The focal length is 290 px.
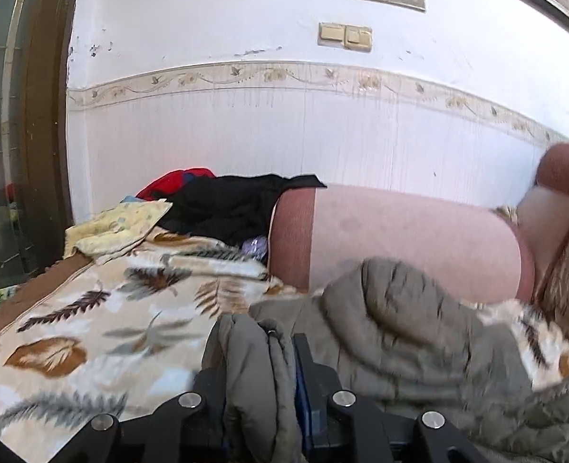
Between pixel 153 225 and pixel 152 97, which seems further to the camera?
pixel 152 97

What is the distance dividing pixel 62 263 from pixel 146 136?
0.547m

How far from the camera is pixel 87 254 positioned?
0.640m

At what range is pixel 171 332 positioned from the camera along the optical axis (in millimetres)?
459

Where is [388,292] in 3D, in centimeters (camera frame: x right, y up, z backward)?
(15.6, -8.7, -40.9)

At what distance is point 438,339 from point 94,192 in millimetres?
1249

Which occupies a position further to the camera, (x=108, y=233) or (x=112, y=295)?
(x=108, y=233)

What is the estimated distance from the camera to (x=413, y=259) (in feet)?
2.157

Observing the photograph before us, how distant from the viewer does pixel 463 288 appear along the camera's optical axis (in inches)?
25.60

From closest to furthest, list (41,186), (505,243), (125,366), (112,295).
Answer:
(125,366) → (112,295) → (505,243) → (41,186)

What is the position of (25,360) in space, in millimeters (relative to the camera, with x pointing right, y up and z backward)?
(-415, -192, -295)

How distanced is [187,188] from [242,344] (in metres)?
0.813

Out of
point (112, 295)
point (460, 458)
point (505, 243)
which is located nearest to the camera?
point (460, 458)

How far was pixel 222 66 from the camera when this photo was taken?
84.6cm

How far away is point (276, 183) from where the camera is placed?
33.51 inches

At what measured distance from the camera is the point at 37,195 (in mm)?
799

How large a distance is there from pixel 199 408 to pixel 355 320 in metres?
0.350

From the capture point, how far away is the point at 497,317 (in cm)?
57.8

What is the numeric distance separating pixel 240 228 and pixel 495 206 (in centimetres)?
90.2

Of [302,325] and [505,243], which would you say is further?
[505,243]

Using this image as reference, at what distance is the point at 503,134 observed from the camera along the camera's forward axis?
0.792 meters

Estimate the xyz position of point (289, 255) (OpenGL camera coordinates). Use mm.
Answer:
(13, -57, -704)

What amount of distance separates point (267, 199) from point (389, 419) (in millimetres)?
752
